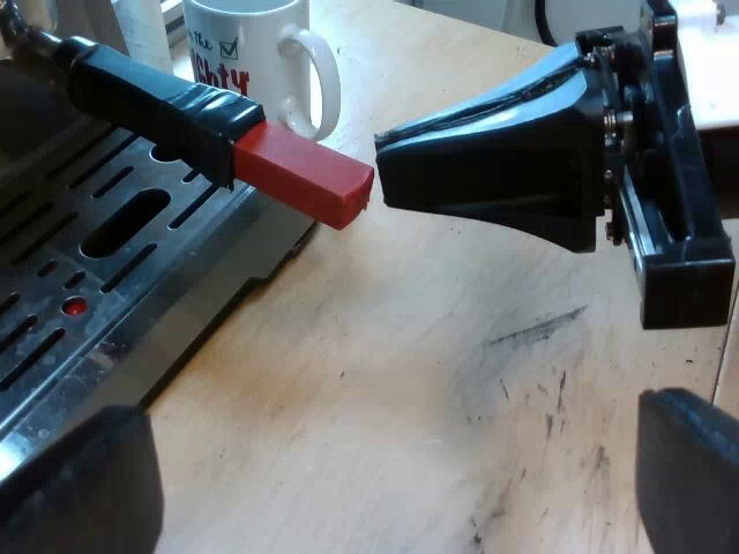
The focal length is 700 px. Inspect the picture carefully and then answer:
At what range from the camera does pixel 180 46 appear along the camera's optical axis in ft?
1.891

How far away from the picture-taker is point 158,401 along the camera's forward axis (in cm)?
34.9

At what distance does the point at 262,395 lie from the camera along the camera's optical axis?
0.355 m

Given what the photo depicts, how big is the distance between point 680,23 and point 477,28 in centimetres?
45.4

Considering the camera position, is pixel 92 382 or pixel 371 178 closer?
pixel 371 178

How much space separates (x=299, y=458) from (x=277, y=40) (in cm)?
26.3

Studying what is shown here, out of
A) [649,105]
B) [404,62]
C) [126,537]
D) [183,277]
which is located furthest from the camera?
[404,62]

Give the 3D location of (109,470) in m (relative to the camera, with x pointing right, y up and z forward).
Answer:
(-0.038, -0.025, 0.100)

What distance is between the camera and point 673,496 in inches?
4.21

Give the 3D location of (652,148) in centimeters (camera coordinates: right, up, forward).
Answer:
(7.7, 4.1, 19.9)

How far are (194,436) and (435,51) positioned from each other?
1.326ft

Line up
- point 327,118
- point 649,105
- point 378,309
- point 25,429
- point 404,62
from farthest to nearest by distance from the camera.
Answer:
point 404,62, point 327,118, point 378,309, point 25,429, point 649,105

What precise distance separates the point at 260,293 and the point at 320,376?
6.8 cm

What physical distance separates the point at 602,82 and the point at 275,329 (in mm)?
225

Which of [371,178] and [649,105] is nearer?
[649,105]

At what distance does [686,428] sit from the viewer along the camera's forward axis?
10.2 centimetres

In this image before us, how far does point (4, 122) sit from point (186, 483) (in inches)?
8.08

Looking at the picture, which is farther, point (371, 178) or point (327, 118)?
point (327, 118)

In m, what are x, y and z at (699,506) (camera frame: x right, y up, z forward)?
(0.045, -0.030, 0.100)

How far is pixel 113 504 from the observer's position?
10.2 cm

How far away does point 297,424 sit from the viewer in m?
0.344

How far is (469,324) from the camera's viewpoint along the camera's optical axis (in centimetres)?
39.4

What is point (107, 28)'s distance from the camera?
40.1cm
